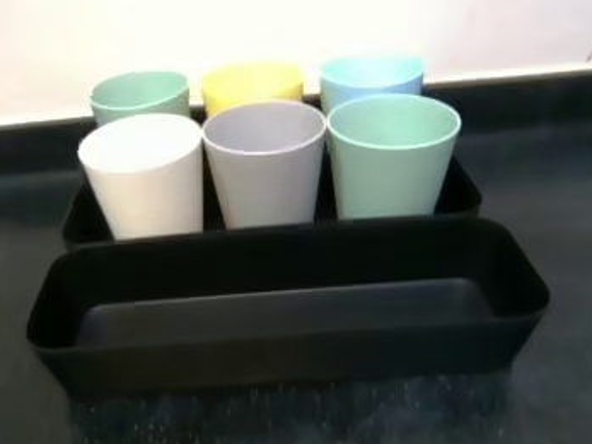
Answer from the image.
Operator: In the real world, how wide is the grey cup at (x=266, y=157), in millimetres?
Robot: 65 mm or so.
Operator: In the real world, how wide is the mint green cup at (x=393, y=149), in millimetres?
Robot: 65 mm or so.
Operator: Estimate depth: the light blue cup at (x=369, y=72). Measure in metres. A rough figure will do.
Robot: The depth is 0.41 m.
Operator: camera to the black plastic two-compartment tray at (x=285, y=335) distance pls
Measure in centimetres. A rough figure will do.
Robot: The camera is 26 cm from the black plastic two-compartment tray at (x=285, y=335).
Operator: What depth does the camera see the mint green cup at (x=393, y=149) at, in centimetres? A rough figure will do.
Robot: Around 29 cm.
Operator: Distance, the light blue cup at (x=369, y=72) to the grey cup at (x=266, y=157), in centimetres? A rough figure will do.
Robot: Close to 16 cm.
